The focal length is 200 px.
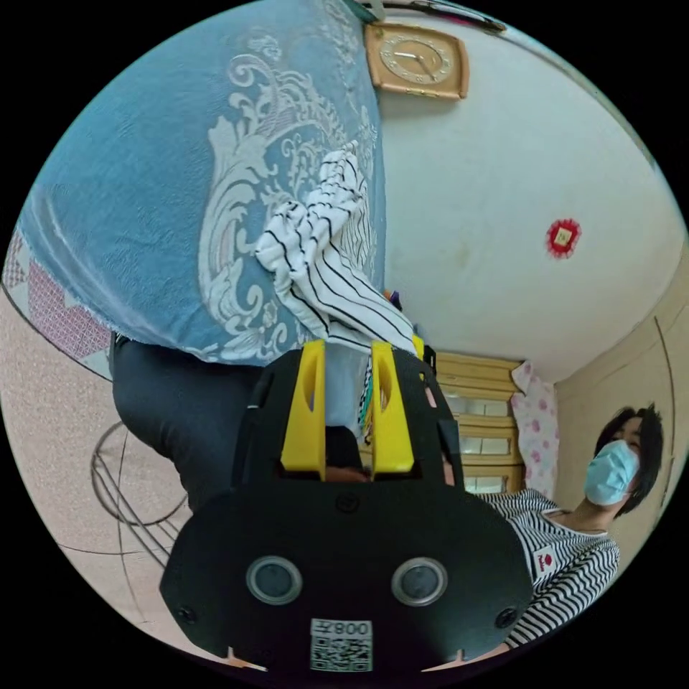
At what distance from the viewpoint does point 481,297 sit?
5.360 ft

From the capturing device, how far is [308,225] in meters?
0.21

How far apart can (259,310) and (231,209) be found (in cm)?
10.1

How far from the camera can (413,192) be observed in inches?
39.83

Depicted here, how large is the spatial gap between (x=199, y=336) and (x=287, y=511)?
175 millimetres

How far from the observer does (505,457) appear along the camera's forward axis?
6.011 ft

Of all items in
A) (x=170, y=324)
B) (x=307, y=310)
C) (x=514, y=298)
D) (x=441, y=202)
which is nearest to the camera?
(x=170, y=324)

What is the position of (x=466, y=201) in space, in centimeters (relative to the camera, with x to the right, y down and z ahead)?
(76.5, -96.4, 95.1)

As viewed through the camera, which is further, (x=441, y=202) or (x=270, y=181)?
(x=441, y=202)

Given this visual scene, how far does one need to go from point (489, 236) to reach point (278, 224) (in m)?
1.59

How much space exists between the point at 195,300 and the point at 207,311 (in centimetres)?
1.6

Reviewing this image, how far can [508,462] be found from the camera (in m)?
1.79

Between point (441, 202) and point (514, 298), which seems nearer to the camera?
point (441, 202)

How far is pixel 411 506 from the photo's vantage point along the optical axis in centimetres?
4.6

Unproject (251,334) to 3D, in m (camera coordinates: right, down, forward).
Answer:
(-0.100, -0.017, 0.196)

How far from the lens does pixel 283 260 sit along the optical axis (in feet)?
0.63

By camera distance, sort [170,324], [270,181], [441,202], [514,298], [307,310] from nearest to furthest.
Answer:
[170,324] → [270,181] → [307,310] → [441,202] → [514,298]

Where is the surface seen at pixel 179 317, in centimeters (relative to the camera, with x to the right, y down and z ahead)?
(-13.7, -2.7, 12.9)

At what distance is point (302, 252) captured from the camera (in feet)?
0.68

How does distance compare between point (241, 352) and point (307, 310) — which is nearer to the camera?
point (241, 352)

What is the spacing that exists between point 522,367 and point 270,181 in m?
3.26

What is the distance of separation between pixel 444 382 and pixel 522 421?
4.005 feet

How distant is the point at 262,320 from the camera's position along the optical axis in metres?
0.20
